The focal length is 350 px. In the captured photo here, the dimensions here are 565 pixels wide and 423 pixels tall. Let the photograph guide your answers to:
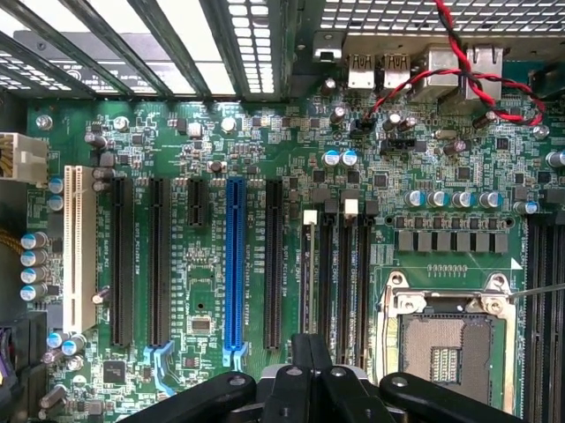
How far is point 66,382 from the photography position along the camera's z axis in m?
0.191

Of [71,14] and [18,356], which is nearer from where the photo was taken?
[71,14]

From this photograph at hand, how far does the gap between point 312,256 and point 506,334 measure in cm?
11.7

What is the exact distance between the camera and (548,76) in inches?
7.14

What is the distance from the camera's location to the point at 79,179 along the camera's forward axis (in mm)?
175

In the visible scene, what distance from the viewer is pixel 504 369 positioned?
0.626 ft

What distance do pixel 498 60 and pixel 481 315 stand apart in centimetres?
13.0

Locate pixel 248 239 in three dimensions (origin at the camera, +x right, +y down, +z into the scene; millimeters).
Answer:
(-18, 13, 191)

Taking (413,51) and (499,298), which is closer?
(413,51)

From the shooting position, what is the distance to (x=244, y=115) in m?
0.190

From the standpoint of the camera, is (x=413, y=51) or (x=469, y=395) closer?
(x=413, y=51)

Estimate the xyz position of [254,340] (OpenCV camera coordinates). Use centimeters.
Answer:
(-1.5, 6.9, 19.2)

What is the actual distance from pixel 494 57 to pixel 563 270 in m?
0.120

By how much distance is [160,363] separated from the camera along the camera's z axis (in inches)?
6.97

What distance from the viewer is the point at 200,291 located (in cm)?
19.1

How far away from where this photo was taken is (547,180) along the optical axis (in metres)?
0.190

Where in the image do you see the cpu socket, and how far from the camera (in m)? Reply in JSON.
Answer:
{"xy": [450, 344], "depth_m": 0.190}

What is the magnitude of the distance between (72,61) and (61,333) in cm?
13.9
